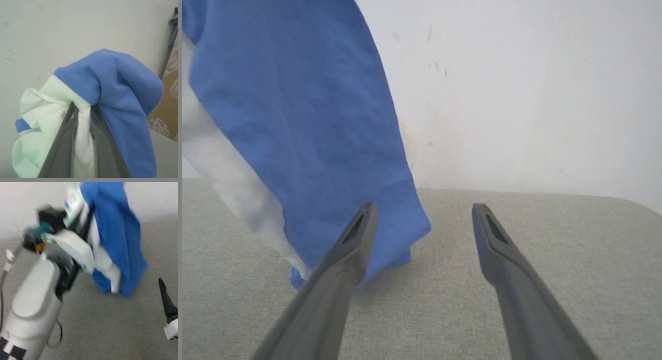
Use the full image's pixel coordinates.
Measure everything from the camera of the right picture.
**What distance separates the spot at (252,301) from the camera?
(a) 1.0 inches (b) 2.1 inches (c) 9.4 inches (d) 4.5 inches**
(c)

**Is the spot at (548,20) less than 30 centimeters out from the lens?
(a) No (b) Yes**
(a)

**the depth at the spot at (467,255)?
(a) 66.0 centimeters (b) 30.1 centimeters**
(b)

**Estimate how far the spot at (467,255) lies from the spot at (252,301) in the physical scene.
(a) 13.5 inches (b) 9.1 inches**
(b)

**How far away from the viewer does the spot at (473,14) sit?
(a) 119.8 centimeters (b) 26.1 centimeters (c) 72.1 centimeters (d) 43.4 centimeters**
(d)

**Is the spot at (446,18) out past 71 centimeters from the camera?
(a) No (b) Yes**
(a)

